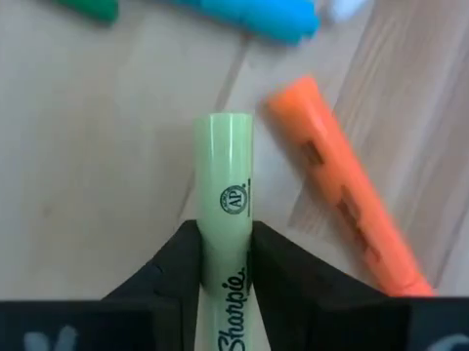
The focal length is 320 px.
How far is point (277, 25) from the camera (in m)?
0.12
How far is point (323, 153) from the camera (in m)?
0.12
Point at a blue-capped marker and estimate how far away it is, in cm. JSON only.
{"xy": [282, 19], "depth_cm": 11.6}
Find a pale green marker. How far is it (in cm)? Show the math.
Position in the image: (224, 131)
Opposite edges: (201, 232), (250, 232)
Size in pixels = 250 - 201 = 49 px
Real size ≈ 1.4 cm
Depth = focal length · real size / size in pixels = 320 · 1.4 / 49 = 9.1 cm
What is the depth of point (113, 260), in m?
0.13
